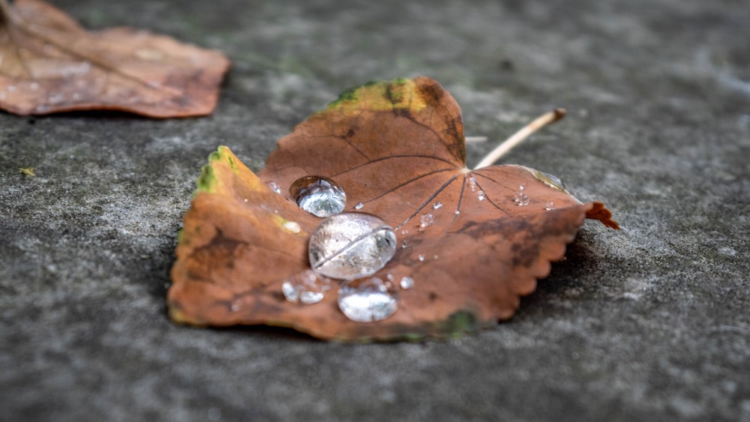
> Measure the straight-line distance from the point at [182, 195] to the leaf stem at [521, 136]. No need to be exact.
4 cm
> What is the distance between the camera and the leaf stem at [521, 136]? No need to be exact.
12 cm
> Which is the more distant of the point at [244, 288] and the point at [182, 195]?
The point at [182, 195]
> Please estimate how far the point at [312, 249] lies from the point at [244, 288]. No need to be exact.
1 cm
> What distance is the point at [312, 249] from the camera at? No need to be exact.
10 cm
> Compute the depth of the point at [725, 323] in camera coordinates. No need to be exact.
10 cm
